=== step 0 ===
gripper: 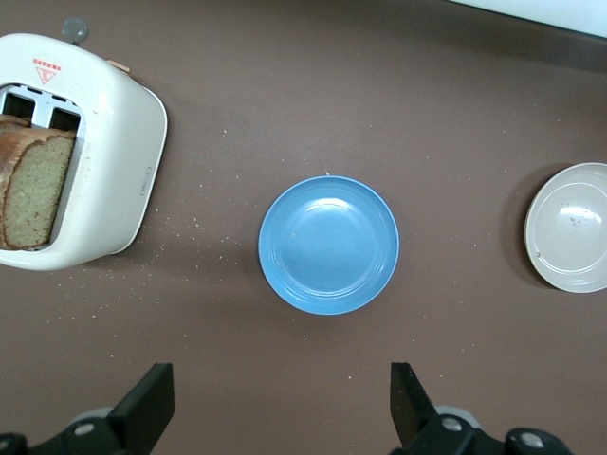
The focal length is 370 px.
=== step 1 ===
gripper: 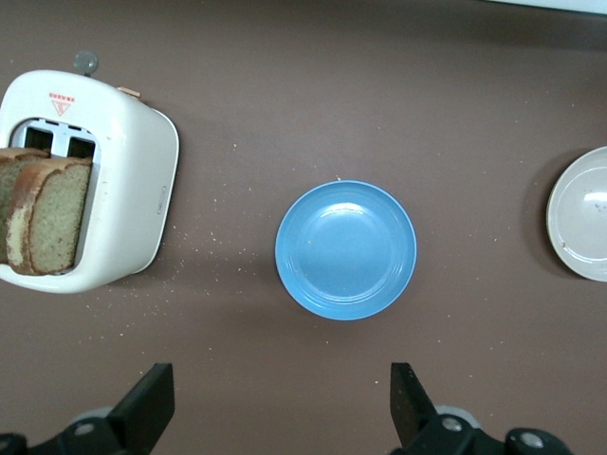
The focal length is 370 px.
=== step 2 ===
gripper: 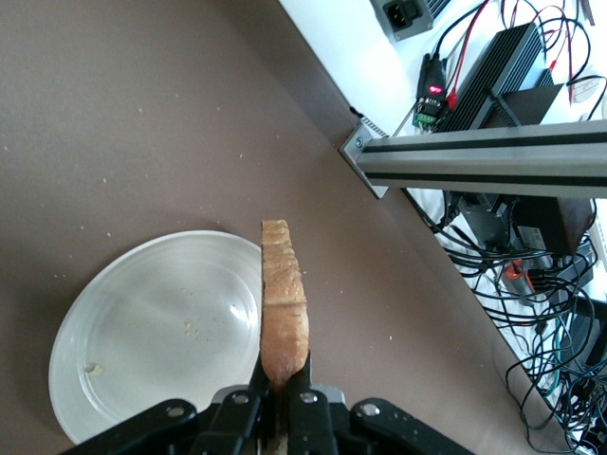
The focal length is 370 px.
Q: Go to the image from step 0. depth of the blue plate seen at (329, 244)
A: ~536 mm
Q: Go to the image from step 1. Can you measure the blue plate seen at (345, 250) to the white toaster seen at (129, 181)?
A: ~297 mm
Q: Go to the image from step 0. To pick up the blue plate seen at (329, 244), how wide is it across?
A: ~200 mm
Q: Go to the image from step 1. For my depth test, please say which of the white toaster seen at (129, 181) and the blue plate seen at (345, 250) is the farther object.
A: The blue plate
